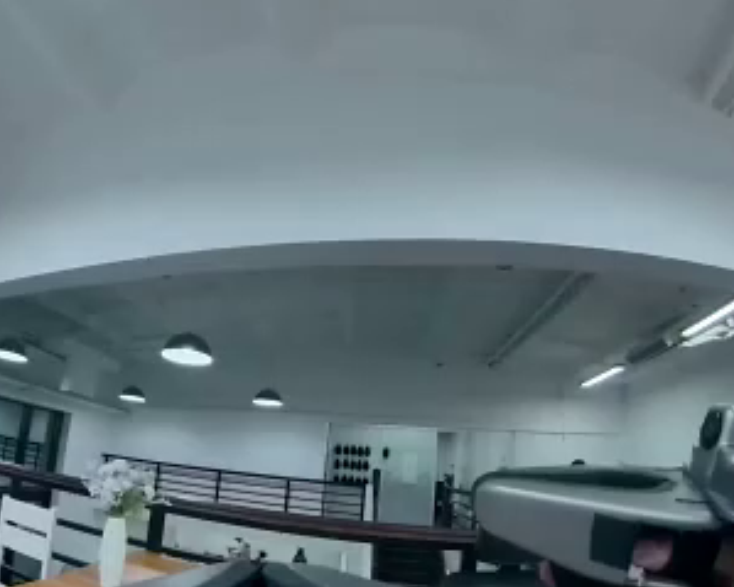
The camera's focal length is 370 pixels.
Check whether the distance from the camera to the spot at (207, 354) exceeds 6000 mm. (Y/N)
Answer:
N
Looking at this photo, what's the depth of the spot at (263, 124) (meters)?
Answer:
Somewhere near 2.020 m.
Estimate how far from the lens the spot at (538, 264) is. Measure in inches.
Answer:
Roughly 70.3 in from the viewpoint.
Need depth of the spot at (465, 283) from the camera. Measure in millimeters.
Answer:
Looks like 4410 mm.
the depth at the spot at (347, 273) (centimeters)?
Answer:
Close to 412.4 cm.
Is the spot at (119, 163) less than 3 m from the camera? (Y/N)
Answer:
Y
